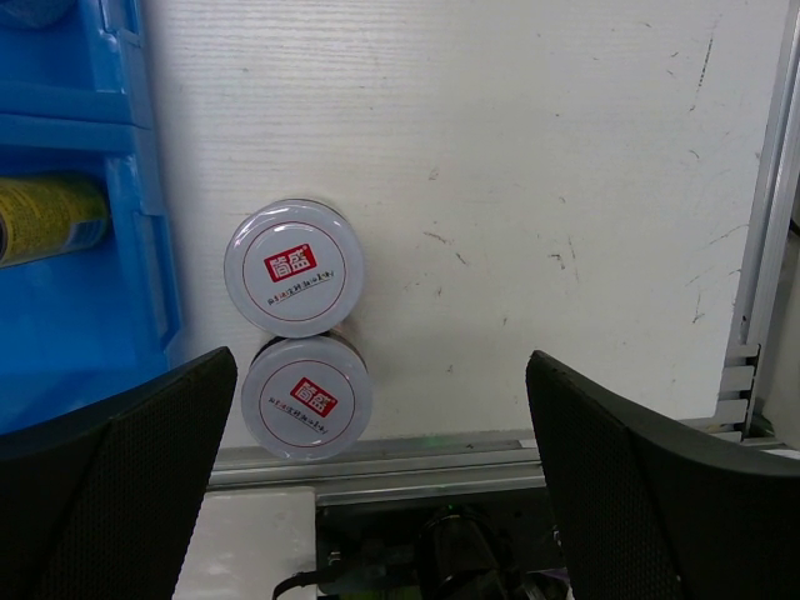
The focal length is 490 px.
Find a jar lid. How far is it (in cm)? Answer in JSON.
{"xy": [293, 256], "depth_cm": 21.3}
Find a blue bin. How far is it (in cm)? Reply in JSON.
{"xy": [90, 318], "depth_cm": 29.3}
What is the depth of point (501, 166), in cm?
31.1
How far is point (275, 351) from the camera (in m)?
0.223
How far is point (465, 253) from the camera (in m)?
0.322
